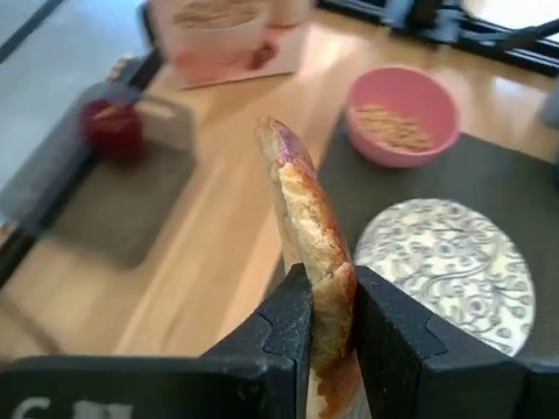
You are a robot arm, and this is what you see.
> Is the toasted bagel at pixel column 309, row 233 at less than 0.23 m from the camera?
Yes.
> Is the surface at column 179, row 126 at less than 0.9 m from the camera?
Yes.
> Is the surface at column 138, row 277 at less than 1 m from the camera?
Yes.
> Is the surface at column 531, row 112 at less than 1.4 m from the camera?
Yes.
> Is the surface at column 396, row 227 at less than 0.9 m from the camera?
Yes.
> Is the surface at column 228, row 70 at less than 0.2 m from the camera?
No.
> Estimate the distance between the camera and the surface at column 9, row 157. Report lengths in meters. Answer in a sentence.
The surface at column 9, row 157 sits about 1.487 m away.
